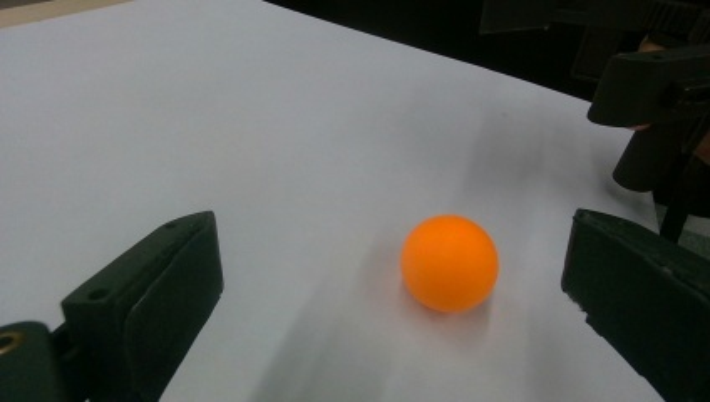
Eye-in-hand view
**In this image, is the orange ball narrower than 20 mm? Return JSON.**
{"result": false}

